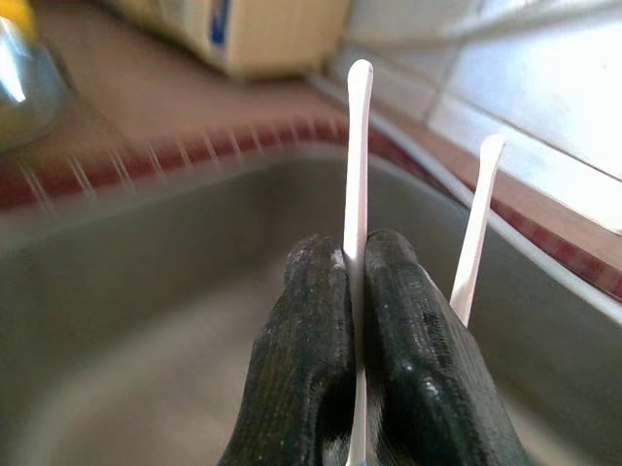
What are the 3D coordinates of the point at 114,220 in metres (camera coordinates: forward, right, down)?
(0.216, -0.109, -0.003)

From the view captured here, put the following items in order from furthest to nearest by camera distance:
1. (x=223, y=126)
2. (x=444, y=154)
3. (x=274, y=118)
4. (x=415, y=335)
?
(x=444, y=154) → (x=274, y=118) → (x=223, y=126) → (x=415, y=335)

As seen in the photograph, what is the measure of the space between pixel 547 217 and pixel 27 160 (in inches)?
13.15

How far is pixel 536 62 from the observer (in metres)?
0.301

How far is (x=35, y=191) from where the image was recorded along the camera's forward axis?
0.176 meters

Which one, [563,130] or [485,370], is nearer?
[485,370]

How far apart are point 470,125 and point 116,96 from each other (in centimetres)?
28.4

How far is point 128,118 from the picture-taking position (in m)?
0.230

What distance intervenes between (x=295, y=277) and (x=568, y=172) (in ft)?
1.059

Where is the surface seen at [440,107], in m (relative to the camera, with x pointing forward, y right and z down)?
(0.355, 0.120, -0.109)

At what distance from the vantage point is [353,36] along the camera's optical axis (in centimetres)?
38.4

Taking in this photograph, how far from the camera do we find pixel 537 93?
307mm

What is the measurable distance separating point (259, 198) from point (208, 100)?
80mm

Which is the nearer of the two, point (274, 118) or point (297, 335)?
point (297, 335)

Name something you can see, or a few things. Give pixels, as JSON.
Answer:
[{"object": "thin white stick", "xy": [359, 146]}]

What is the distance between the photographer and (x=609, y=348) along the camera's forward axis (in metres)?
0.240

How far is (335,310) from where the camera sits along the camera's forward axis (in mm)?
64

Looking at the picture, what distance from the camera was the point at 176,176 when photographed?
0.232m
